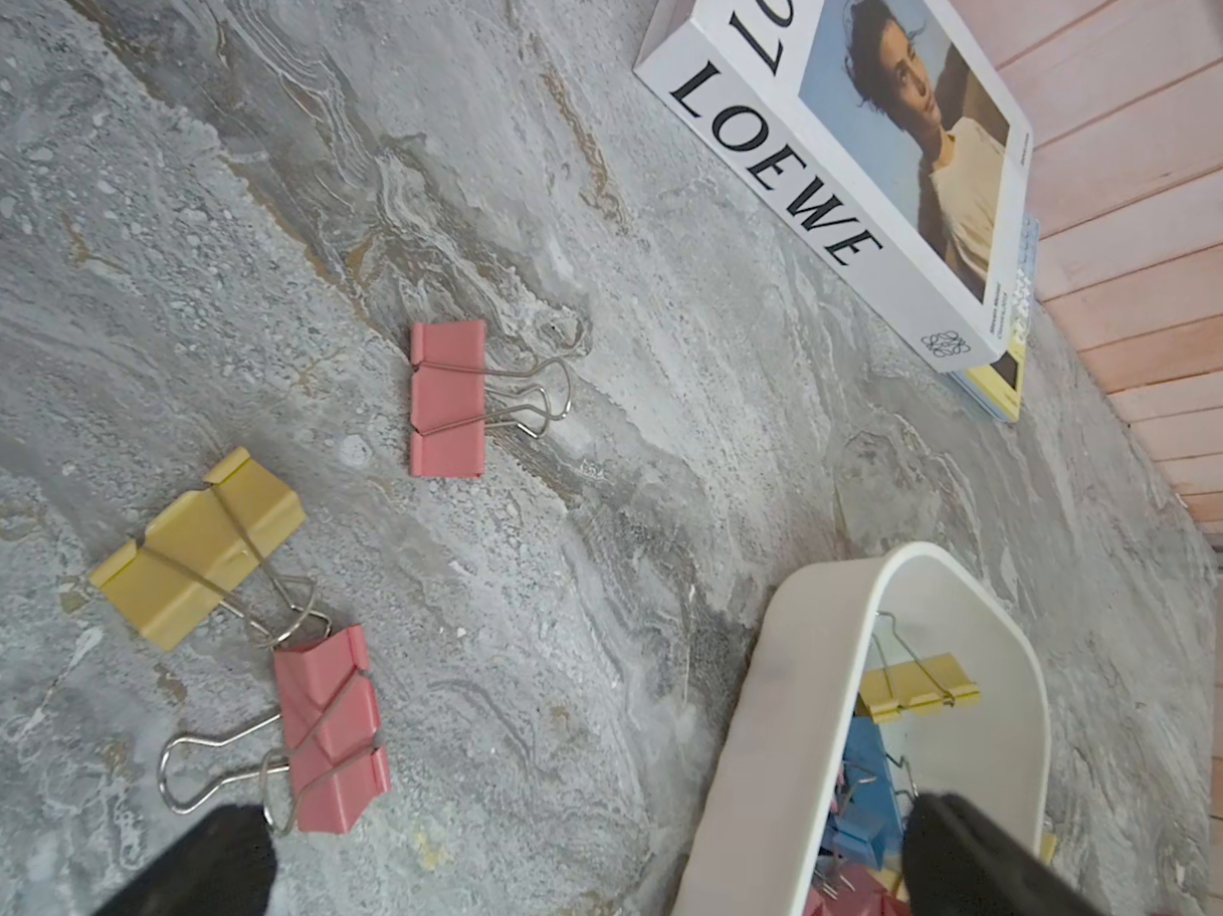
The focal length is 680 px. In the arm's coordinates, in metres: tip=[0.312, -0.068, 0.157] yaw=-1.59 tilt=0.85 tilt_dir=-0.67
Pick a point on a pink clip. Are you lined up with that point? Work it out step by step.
Pink clip: pixel (333, 720)
Spot straight below the gripper: (341, 687)
Gap right in the picture ≈ -0.003 m
Gap up in the picture ≈ -0.008 m
Picture right, in the arm's axes = (cos(yaw), sin(yaw)) = (cos(-1.59), sin(-1.59)) = (-0.019, -1.000)
Picture up, in the arm's axes = (-sin(yaw), cos(yaw)) = (1.000, -0.019)
Move = gap right × picture right + gap up × picture up = -0.003 × (-0.019, -1.000) + (-0.008) × (1.000, -0.019) = (-0.008, 0.003) m
New position = tip + move = (0.312, -0.068) + (-0.008, 0.003) = (0.304, -0.065) m
Length of the move = √((-0.008)² + 0.003²) = 0.009 m
Lined up (within 0.02 m)? 0.009 < 0.02, so yes
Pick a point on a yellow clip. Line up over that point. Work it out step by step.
Yellow clip: pixel (192, 544)
Spot straight below the gripper: (341, 687)
Gap right in the picture ≈ -0.042 m
Gap up in the picture ≈ 0.038 m
Picture right, in the arm's axes = (cos(yaw), sin(yaw)) = (cos(-1.59), sin(-1.59)) = (-0.019, -1.000)
Picture up, in the arm's axes = (-sin(yaw), cos(yaw)) = (1.000, -0.019)
Move = gap right × picture right + gap up × picture up = -0.042 × (-0.019, -1.000) + 0.038 × (1.000, -0.019) = (0.039, 0.041) m
New position = tip + move = (0.312, -0.068) + (0.039, 0.041) = (0.351, -0.027) m
Length of the move = √(0.039² + 0.041²) = 0.057 m
Lined up to begin with (within 0.02 m)? 0.057 ≥ 0.02, so no
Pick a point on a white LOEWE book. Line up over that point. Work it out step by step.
White LOEWE book: pixel (815, 59)
Spot straight below the gripper: (341, 687)
Gap right in the picture ≈ 0.198 m
Gap up in the picture ≈ 0.257 m
Picture right, in the arm's axes = (cos(yaw), sin(yaw)) = (cos(-1.59), sin(-1.59)) = (-0.019, -1.000)
Picture up, in the arm's axes = (-sin(yaw), cos(yaw)) = (1.000, -0.019)
Move = gap right × picture right + gap up × picture up = 0.198 × (-0.019, -1.000) + 0.257 × (1.000, -0.019) = (0.253, -0.203) m
New position = tip + move = (0.312, -0.068) + (0.253, -0.203) = (0.565, -0.271) m
Length of the move = √(0.253² + (-0.203)²) = 0.324 m
Lined up to begin with (within 0.02 m)? 0.324 ≥ 0.02, so no
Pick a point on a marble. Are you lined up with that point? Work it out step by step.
Marble: pixel (77, 164)
Spot straight below the gripper: (341, 687)
Gap right in the picture ≈ -0.077 m
Gap up in the picture ≈ 0.138 m
Picture right, in the arm's axes = (cos(yaw), sin(yaw)) = (cos(-1.59), sin(-1.59)) = (-0.019, -1.000)
Picture up, in the arm's axes = (-sin(yaw), cos(yaw)) = (1.000, -0.019)
Move = gap right × picture right + gap up × picture up = -0.077 × (-0.019, -1.000) + 0.138 × (1.000, -0.019) = (0.139, 0.074) m
New position = tip + move = (0.312, -0.068) + (0.139, 0.074) = (0.451, 0.006) m
Length of the move = √(0.139² + 0.074²) = 0.157 m
Lined up (within 0.02 m)? 0.157 ≥ 0.02, so no
